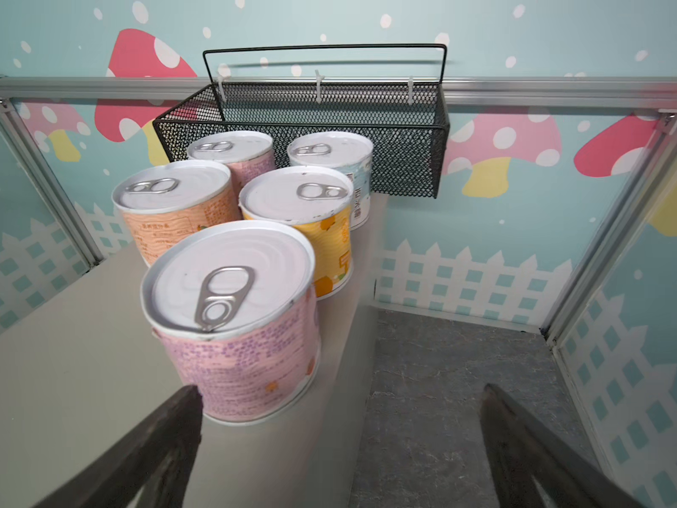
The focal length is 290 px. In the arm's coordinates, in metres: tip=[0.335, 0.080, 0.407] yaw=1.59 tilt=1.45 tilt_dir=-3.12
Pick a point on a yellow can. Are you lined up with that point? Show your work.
Yellow can: at (296, 220)
Spot straight below the gripper: (337, 469)
Error right in the image ≈ -0.022 m
Error up in the image ≈ 0.090 m
Image right, in the arm's axes = (cos(yaw), sin(yaw)) = (cos(1.59), sin(1.59)) = (-0.019, 1.000)
Image up, in the arm's axes = (-sin(yaw), cos(yaw)) = (-1.000, -0.019)
Move = error right × image right + error up × image up = -0.022 × (-0.019, 1.000) + 0.090 × (-1.000, -0.019) = (-0.090, -0.024) m
Goal = tip + move = (0.335, 0.080) + (-0.090, -0.024) = (0.245, 0.056) m
Length of the move = √((-0.090)² + (-0.024)²) = 0.093 m
Lined up (within 0.02 m)? 0.093 ≥ 0.02, so no
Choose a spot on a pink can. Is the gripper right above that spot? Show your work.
Pink can: at (235, 321)
Spot straight below the gripper: (337, 469)
Error right in the image ≈ -0.038 m
Error up in the image ≈ 0.024 m
Image right, in the arm's axes = (cos(yaw), sin(yaw)) = (cos(1.59), sin(1.59)) = (-0.019, 1.000)
Image up, in the arm's axes = (-sin(yaw), cos(yaw)) = (-1.000, -0.019)
Move = error right × image right + error up × image up = -0.038 × (-0.019, 1.000) + 0.024 × (-1.000, -0.019) = (-0.023, -0.038) m
Goal = tip + move = (0.335, 0.080) + (-0.023, -0.038) = (0.312, 0.042) m
Length of the move = √((-0.023)² + (-0.038)²) = 0.044 m
Lined up (within 0.02 m)? 0.044 ≥ 0.02, so no
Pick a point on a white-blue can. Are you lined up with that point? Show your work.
White-blue can: at (332, 158)
Spot straight below the gripper: (337, 469)
Error right in the image ≈ -0.003 m
Error up in the image ≈ 0.181 m
Image right, in the arm's axes = (cos(yaw), sin(yaw)) = (cos(1.59), sin(1.59)) = (-0.019, 1.000)
Image up, in the arm's axes = (-sin(yaw), cos(yaw)) = (-1.000, -0.019)
Move = error right × image right + error up × image up = -0.003 × (-0.019, 1.000) + 0.181 × (-1.000, -0.019) = (-0.181, -0.006) m
Goal = tip + move = (0.335, 0.080) + (-0.181, -0.006) = (0.154, 0.074) m
Length of the move = √((-0.181)² + (-0.006)²) = 0.181 m
Lined up (within 0.02 m)? 0.181 ≥ 0.02, so no
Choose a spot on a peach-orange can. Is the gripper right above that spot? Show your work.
Peach-orange can: at (173, 206)
Spot straight below the gripper: (337, 469)
Error right in the image ≈ -0.098 m
Error up in the image ≈ 0.106 m
Image right, in the arm's axes = (cos(yaw), sin(yaw)) = (cos(1.59), sin(1.59)) = (-0.019, 1.000)
Image up, in the arm's axes = (-sin(yaw), cos(yaw)) = (-1.000, -0.019)
Move = error right × image right + error up × image up = -0.098 × (-0.019, 1.000) + 0.106 × (-1.000, -0.019) = (-0.104, -0.100) m
Goal = tip + move = (0.335, 0.080) + (-0.104, -0.100) = (0.231, -0.020) m
Length of the move = √((-0.104)² + (-0.100)²) = 0.144 m
Lined up (within 0.02 m)? 0.144 ≥ 0.02, so no
